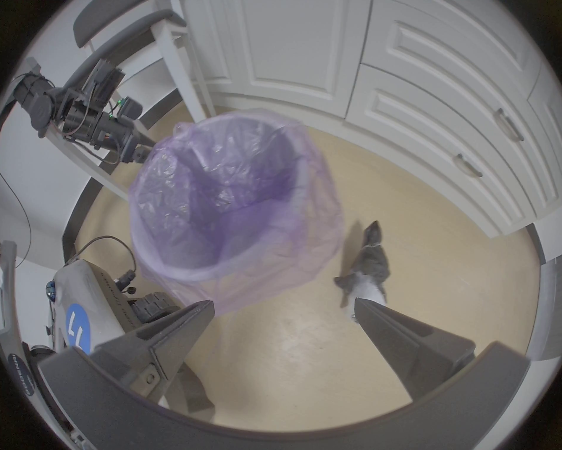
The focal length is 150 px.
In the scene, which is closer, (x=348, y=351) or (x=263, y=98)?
(x=348, y=351)

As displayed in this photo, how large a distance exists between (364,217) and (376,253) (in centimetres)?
16.5

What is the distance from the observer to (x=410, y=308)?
28.7cm

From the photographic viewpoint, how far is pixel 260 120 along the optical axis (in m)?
0.184

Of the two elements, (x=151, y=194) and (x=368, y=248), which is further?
(x=368, y=248)

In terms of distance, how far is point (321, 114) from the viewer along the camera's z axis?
1.418ft

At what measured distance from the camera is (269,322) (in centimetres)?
30.6

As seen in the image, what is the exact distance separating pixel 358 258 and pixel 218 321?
0.340 meters

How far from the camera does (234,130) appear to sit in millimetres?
206

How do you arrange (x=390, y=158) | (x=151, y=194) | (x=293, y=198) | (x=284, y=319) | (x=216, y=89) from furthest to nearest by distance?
(x=216, y=89) > (x=390, y=158) > (x=284, y=319) > (x=151, y=194) > (x=293, y=198)

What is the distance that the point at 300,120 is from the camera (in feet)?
1.636

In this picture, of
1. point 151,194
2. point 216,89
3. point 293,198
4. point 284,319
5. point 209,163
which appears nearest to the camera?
point 293,198

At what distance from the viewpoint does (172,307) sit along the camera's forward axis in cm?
27.1

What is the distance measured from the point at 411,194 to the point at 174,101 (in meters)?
1.294

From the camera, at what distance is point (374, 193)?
1.321ft

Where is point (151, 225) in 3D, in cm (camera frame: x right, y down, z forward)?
(-16.8, 0.1, 16.1)

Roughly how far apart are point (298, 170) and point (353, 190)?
32.5 centimetres

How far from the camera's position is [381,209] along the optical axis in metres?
0.384

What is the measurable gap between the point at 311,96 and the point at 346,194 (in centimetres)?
32.7

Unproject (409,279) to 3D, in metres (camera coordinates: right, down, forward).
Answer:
(0.334, 0.141, 0.312)

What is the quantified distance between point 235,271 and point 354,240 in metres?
0.327

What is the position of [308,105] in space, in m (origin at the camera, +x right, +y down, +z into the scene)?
(0.089, -0.389, 0.422)

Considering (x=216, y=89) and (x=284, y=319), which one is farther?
(x=216, y=89)
